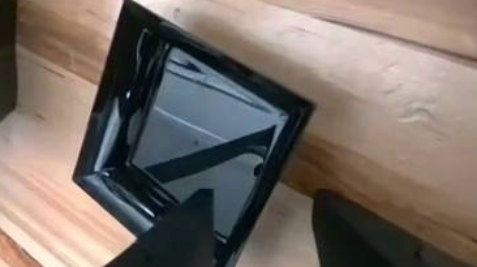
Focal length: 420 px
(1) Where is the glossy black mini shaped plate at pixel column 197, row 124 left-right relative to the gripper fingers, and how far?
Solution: Left: 0.019m
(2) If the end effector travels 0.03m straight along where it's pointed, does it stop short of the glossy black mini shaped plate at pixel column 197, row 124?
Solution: No
